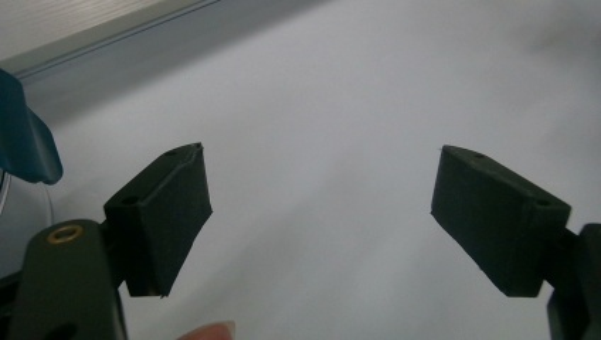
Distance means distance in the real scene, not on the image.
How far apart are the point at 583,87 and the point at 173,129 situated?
0.289m

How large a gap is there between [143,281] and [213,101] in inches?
5.17

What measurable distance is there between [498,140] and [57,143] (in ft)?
0.836

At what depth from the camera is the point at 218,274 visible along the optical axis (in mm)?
137

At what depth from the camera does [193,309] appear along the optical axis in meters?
0.129

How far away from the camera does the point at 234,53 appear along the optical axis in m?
0.208

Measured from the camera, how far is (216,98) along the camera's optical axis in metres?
0.187

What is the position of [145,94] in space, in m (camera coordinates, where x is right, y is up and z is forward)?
(-0.093, 0.045, 0.183)

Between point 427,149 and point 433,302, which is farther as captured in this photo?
point 427,149

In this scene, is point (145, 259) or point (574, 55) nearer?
point (145, 259)

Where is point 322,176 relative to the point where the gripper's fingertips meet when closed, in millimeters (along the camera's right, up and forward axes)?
(7, -8, 60)

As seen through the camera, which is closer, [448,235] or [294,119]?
[448,235]

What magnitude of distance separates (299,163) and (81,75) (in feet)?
0.469

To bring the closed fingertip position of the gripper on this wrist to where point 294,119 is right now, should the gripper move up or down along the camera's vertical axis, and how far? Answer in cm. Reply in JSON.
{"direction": "up", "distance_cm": 2.6}

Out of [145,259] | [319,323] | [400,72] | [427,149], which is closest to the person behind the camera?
[145,259]

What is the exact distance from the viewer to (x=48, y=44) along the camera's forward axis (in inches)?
6.97

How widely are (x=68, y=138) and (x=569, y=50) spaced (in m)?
0.362

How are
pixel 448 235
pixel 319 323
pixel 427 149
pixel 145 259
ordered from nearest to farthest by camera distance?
pixel 145 259 → pixel 319 323 → pixel 448 235 → pixel 427 149

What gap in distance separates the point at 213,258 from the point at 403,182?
0.107m

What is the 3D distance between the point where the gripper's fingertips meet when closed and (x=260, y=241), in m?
0.059

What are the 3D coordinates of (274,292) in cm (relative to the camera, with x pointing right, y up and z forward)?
(-1.2, -5.4, 13.5)

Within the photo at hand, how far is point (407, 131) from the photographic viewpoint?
7.46 inches

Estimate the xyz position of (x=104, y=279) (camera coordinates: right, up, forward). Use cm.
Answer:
(-3.5, -2.0, 5.5)

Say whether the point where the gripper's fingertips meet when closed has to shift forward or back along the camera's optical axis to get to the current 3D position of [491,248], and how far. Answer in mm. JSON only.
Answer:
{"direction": "back", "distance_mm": 26}

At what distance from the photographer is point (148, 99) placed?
181mm

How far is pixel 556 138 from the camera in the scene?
7.87 inches

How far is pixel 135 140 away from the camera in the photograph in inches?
6.55
